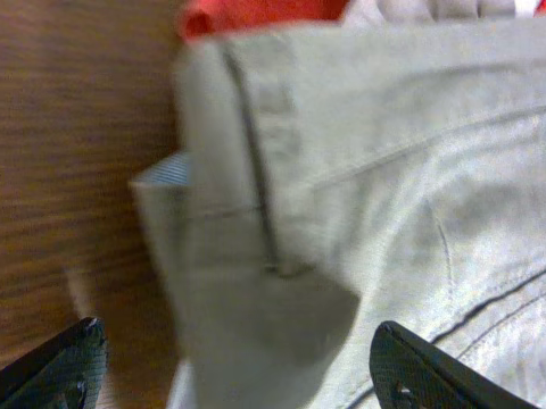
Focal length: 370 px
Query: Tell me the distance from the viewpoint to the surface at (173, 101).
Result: 4.8 in.
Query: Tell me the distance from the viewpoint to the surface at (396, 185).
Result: 4.8 in.
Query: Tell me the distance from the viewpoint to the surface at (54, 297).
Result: 3.7 in.
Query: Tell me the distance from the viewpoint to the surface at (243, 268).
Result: 3.6 in.
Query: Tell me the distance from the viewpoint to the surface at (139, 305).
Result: 4.4 in.
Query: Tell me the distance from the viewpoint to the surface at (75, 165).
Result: 3.9 in.
